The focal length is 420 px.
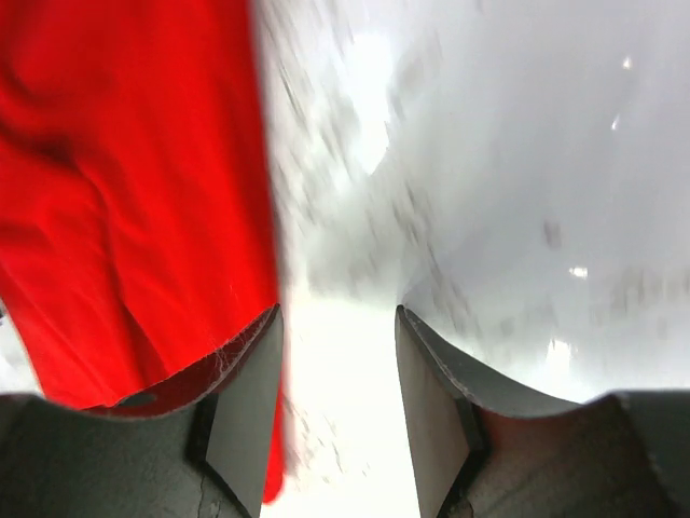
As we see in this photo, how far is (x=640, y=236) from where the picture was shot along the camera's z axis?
10.6 cm

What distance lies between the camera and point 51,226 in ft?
0.668

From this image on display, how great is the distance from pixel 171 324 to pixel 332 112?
0.448 feet

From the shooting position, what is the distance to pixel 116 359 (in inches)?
9.69

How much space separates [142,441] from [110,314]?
0.204 m

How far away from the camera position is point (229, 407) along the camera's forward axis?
79mm

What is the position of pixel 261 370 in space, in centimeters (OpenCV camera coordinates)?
(-2.1, 2.8, 10.8)

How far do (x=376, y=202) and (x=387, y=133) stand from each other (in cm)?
2.2

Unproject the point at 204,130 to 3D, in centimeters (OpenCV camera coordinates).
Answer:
(-4.6, -4.3, 13.9)

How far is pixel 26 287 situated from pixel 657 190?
0.302 meters

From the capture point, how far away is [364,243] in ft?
0.463

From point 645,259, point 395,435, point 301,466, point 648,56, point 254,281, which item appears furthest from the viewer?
point 301,466

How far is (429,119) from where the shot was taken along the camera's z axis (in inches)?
4.39

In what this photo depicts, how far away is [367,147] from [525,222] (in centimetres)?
4.9

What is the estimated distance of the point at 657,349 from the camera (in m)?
0.120

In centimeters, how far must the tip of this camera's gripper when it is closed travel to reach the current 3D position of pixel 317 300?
1.8

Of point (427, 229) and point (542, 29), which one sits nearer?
point (542, 29)

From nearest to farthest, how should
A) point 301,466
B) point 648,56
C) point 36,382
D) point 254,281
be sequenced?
point 648,56
point 254,281
point 301,466
point 36,382

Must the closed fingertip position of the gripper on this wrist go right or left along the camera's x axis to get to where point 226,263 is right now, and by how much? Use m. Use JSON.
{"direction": "left", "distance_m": 0.045}

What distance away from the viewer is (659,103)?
9.1cm

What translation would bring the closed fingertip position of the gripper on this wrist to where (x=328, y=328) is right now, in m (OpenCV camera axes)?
(-0.004, 0.007, 0.022)

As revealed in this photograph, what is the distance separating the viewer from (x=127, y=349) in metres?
0.234

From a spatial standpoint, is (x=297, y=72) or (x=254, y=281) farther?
(x=254, y=281)

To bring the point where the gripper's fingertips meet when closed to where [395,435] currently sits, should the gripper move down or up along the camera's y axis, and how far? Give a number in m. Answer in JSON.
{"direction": "down", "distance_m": 0.059}

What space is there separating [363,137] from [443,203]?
1.18 inches

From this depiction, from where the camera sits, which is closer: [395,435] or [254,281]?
[254,281]

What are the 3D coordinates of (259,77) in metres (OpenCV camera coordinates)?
(-0.025, -0.054, 0.124)
